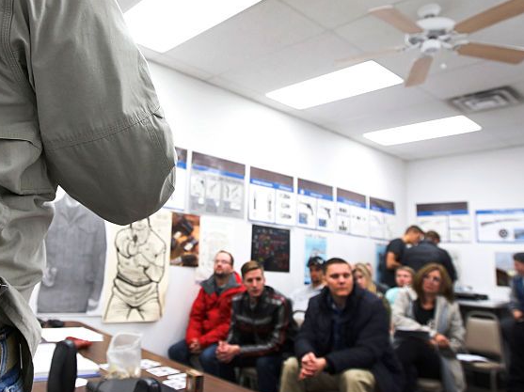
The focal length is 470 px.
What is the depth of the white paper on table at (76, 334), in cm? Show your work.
Edge pixels: (41, 334), (102, 334)
Actual size ≈ 31.5 cm
Size in pixels = 102 - 41 = 61 px
Distance from the camera = focal length * actual size / size in pixels = 470 * 31.5 / 61 = 242.7 cm
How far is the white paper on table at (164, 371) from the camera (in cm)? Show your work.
Edge pixels: (144, 369), (180, 373)
Actual size ≈ 13.7 cm
Size in pixels = sqrt((180 - 144)^2 + (373 - 369)^2) = 36 px
Distance from the camera = focal length * actual size / size in pixels = 470 * 13.7 / 36 = 178.9 cm
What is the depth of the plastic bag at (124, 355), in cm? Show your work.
Edge pixels: (123, 332), (123, 377)
Actual size ≈ 15.7 cm
Size in pixels = 377 - 332 = 45 px
Distance from the camera = focal length * actual size / size in pixels = 470 * 15.7 / 45 = 164.0 cm
